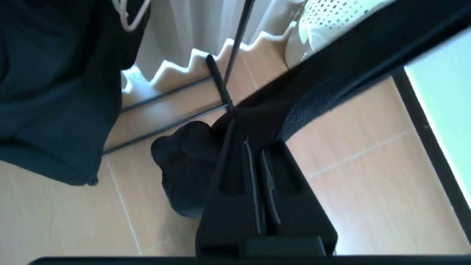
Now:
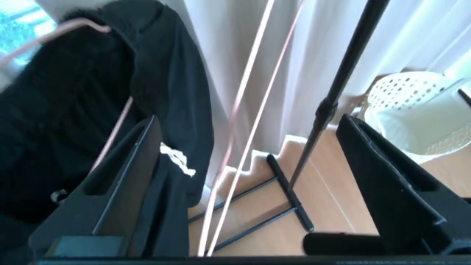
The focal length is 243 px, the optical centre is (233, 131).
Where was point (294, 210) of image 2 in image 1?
[225, 106]
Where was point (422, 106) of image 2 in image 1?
[347, 27]
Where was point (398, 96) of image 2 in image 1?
[332, 14]
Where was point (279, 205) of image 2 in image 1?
[212, 101]
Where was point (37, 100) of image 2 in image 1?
out of view
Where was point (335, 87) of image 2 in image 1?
out of view
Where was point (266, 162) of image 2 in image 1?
[205, 62]
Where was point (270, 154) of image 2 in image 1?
[209, 55]
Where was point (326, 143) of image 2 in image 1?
[263, 53]
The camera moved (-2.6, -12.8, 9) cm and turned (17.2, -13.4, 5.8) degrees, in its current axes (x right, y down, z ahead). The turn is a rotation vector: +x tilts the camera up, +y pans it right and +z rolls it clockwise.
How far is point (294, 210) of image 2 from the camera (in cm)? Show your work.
Same point in image 1: (225, 106)
Lens distortion: small
Without the rotation = (225, 106) rotated by (-17.2, 13.4, -5.8) degrees = (284, 178)
Shift in y = 178 − 210 = -32 px
Pixels from centre = 178 − 131 = 47 px
Depth = (focal length × move down − pixels from centre × move ahead) ÷ shift = (243 × (-12.8) − 47 × 9) ÷ (-32) = (-3110.4 − 423) ÷ (-32) = -3533.4 ÷ (-32) = 110.4 cm
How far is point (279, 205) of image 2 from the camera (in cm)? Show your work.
Same point in image 1: (212, 101)
Lens distortion: small
Without the rotation = (212, 101) rotated by (-17.2, 13.4, -5.8) degrees = (270, 174)
Shift in y = 174 − 205 = -31 px
Pixels from centre = 174 − 131 = 43 px
Depth = (focal length × move down − pixels from centre × move ahead) ÷ shift = (243 × (-12.8) − 43 × 9) ÷ (-31) = (-3110.4 − 387) ÷ (-31) = -3497.4 ÷ (-31) = 112.8 cm
